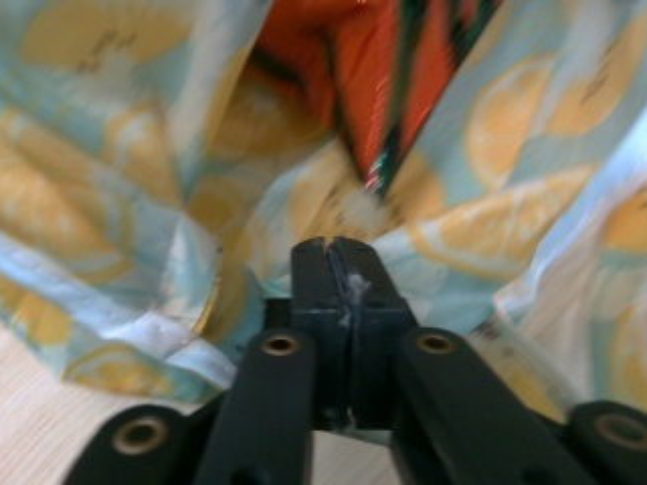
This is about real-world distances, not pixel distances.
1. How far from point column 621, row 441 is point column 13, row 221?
roughly 11.4 centimeters
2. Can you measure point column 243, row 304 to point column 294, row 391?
roughly 4.5 centimeters
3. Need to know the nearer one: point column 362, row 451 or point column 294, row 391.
point column 294, row 391
